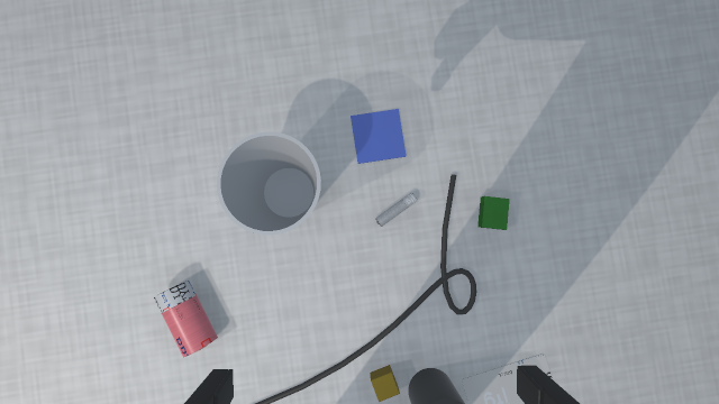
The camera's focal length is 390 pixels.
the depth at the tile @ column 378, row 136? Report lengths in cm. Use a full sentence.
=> The camera sees the tile @ column 378, row 136 at a depth of 39.4 cm.
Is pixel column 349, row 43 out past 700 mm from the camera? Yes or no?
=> No.
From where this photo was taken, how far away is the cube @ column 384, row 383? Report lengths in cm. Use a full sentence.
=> Looking through the camera, the cube @ column 384, row 383 is about 36.4 cm away.
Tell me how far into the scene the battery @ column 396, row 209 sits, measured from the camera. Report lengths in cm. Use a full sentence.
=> In camera coordinates, the battery @ column 396, row 209 has a depth of 38.3 cm.
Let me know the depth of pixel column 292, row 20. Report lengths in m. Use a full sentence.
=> Along the camera's viewing axis, pixel column 292, row 20 is 0.402 m out.
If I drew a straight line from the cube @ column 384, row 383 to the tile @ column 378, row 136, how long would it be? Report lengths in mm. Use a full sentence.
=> The distance from the cube @ column 384, row 383 to the tile @ column 378, row 136 is 235 mm.
